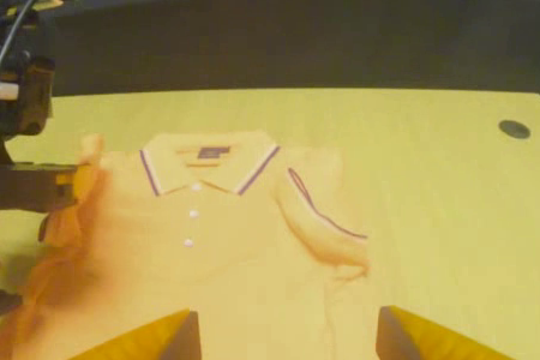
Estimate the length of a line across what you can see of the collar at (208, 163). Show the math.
Real size ~ 14.8 cm
Edge pixels: (144, 165), (267, 162)
Apparent size = sqrt((267 - 144)**2 + (165 - 162)**2) = 123 px
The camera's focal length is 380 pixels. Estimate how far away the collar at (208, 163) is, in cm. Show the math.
Depth = focal length * real size / apparent size = 380 * 14.8 / 123 = 45.7 cm
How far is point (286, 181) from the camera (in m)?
0.386
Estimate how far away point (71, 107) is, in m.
0.591
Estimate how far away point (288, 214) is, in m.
0.358
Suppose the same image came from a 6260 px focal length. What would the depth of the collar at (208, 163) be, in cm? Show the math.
Depth = focal length * real size / apparent size = 6260 * 14.8 / 123 = 753.2 cm
